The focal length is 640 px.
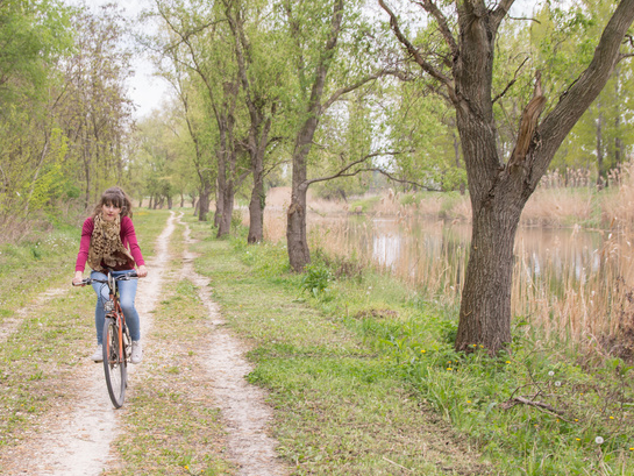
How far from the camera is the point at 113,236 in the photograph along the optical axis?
6.37 m

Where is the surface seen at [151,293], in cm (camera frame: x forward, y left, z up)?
(1289, 343, -116)

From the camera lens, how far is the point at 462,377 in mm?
7013

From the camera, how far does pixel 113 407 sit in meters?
6.11

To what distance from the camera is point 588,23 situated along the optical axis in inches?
270

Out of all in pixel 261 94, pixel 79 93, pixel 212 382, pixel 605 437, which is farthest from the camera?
pixel 79 93

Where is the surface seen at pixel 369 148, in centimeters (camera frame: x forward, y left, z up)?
(1501, -114, 207)

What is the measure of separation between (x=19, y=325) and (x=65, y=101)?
17085 millimetres

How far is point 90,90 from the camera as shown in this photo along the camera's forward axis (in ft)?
92.2

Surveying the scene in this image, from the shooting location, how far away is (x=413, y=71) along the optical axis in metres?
9.40

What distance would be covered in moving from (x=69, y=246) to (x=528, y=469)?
59.9 feet

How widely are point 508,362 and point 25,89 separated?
1919 cm

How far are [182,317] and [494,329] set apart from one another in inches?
206

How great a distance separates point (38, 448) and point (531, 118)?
18.9 feet

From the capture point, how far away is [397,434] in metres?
5.73

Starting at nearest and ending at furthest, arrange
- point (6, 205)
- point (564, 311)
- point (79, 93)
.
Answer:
point (564, 311)
point (6, 205)
point (79, 93)

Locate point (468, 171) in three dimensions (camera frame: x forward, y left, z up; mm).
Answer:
(7826, -1720, 784)

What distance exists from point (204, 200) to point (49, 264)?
31.6 m

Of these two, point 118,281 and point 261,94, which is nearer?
point 118,281

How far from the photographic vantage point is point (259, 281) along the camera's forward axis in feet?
48.4

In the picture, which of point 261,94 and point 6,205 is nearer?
point 6,205

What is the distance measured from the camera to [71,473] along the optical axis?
459 cm

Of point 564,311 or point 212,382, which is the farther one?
point 564,311
